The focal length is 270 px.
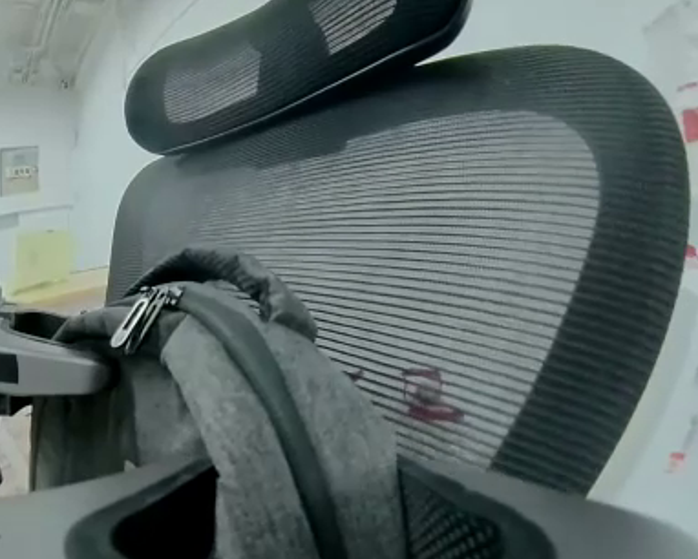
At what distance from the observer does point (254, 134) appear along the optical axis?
24.5 centimetres

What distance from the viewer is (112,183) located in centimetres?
156.2

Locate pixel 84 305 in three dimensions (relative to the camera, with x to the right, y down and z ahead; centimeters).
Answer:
(-80.8, 4.9, 62.8)

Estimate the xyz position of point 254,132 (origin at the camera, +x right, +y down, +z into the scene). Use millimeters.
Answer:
(-84, -143, 245)

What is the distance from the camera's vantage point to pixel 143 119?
10.40 inches

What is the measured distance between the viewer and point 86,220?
2010 millimetres

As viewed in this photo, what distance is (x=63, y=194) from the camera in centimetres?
207.6

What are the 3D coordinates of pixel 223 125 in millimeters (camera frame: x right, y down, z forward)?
(-119, -160, 250)

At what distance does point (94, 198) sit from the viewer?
181.8cm

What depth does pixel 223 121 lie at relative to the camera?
249 millimetres

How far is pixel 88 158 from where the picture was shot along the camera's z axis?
5.978 ft

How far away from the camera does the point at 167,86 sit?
261 mm
